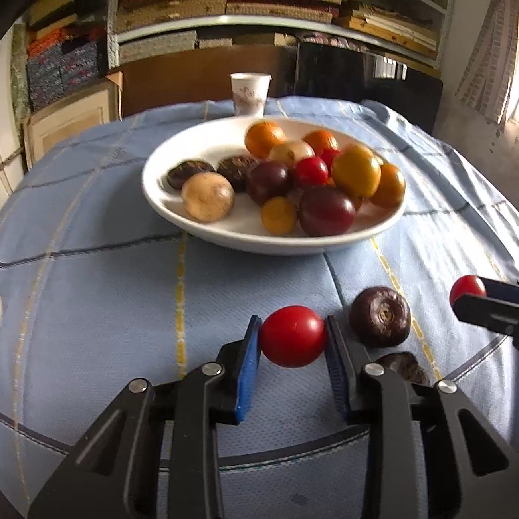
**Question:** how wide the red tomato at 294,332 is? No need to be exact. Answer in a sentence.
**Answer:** To fit around the red tomato at 294,332, the fingers should spread 0.03 m.

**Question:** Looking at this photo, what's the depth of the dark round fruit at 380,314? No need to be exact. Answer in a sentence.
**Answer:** From the lens, the dark round fruit at 380,314 is about 0.14 m away.

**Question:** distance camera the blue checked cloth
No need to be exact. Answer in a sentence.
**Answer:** Judging by eye, the blue checked cloth is 0.15 m from the camera.

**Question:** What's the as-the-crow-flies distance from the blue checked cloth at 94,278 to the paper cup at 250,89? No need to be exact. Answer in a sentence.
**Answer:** Taking depth into account, the blue checked cloth at 94,278 and the paper cup at 250,89 are 0.38 m apart.

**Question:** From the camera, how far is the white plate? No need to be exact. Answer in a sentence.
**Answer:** The distance from the camera to the white plate is 0.27 m.

